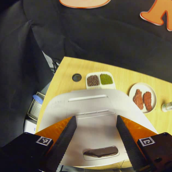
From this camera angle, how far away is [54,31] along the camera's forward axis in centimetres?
52.0

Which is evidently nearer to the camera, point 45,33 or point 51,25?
point 51,25

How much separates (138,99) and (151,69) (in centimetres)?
26.5

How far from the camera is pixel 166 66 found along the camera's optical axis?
0.366 m

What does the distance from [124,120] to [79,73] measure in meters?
0.417

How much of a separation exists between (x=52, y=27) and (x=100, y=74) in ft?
1.780

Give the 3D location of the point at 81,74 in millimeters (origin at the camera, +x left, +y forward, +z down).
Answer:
(29, 500, -75)

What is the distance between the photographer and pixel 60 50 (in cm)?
73.7

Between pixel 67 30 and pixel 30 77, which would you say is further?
pixel 30 77

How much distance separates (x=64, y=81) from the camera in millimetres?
489

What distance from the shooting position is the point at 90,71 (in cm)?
50.4

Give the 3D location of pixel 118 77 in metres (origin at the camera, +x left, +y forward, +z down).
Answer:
(-0.189, 0.488, -0.055)

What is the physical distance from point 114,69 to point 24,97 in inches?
34.71

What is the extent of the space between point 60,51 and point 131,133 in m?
0.851

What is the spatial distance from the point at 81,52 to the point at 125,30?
35.8 centimetres

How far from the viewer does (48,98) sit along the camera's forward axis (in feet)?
1.486

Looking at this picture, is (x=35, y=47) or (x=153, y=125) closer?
(x=153, y=125)

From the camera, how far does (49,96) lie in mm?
458

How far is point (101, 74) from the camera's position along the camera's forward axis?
472 millimetres

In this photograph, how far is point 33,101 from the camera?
0.982m

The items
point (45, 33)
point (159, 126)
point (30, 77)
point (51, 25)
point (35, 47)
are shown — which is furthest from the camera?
point (30, 77)

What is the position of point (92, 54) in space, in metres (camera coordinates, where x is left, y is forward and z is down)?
(-0.036, 0.558, -0.247)

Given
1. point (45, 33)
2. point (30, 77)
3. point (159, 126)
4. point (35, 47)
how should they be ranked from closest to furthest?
point (159, 126), point (45, 33), point (35, 47), point (30, 77)
